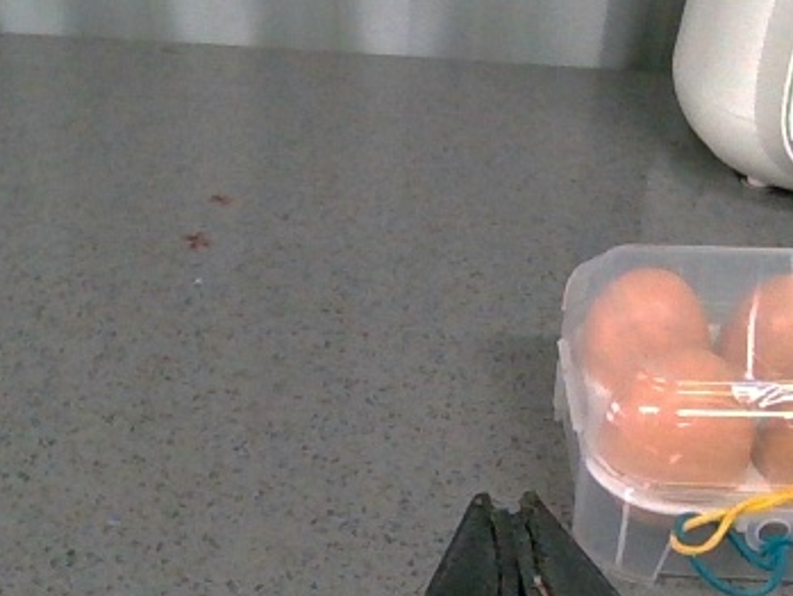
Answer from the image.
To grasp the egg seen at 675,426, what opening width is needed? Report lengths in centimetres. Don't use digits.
Four centimetres.
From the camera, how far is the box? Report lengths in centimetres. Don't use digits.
Twenty-five centimetres.
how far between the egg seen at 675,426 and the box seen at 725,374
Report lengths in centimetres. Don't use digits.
Two centimetres.
